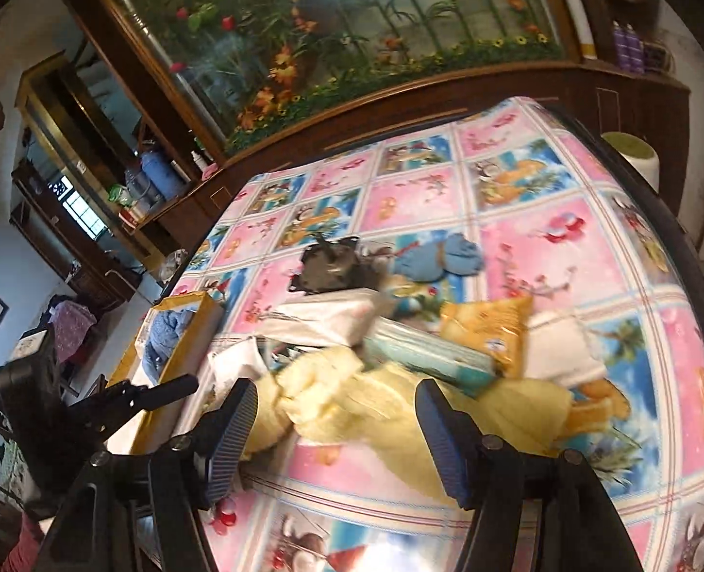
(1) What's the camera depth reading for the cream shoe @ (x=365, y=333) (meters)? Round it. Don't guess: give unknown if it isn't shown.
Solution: unknown
(2) please estimate depth for the orange packet
[meters] Round it. Don't guess: give unknown if it isn't shown.
Solution: around 0.19 m
(3) Give the pixel coordinates of a teal pack. Don't guess: give unknown if it isn't shown.
Solution: (x=427, y=355)
(4) What is the depth value of the white packet @ (x=325, y=321) (meters)? Round it. Don't guess: give unknown if it isn't shown.
Solution: around 0.23 m
(5) Depth of the surface at (x=312, y=221) from the viewer (meters)? Round it.
Solution: around 0.46 m
